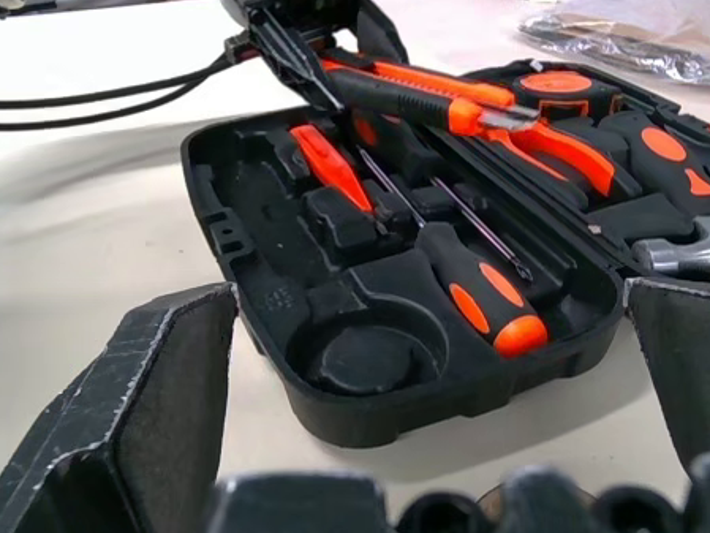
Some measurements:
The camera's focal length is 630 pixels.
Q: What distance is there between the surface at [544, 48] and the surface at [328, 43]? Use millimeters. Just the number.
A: 302
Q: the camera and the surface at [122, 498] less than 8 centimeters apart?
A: Yes.
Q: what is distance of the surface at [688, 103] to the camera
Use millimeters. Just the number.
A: 449
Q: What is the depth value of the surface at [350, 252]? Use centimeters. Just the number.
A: 28.5
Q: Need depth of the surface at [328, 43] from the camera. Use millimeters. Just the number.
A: 335
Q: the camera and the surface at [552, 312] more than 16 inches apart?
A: No.
